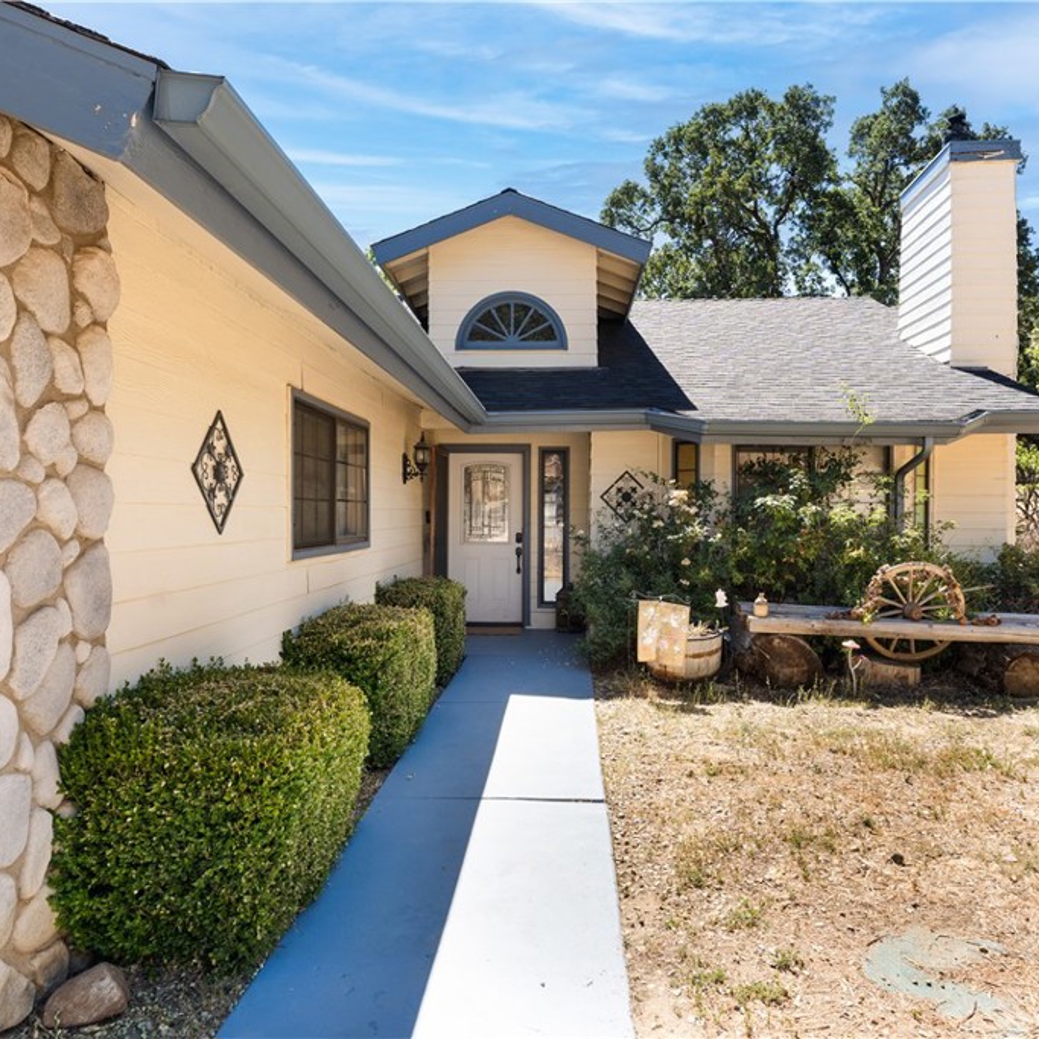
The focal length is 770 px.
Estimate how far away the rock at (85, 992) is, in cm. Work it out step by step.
Edge pixels: (42, 1023), (127, 980)
Actual size: about 27.9 cm
Size in the image = sqrt((127 - 42)^2 + (1023 - 980)^2) = 95 px
Distance = focal length * actual size / size in the image = 770 * 27.9 / 95 = 226.1 cm
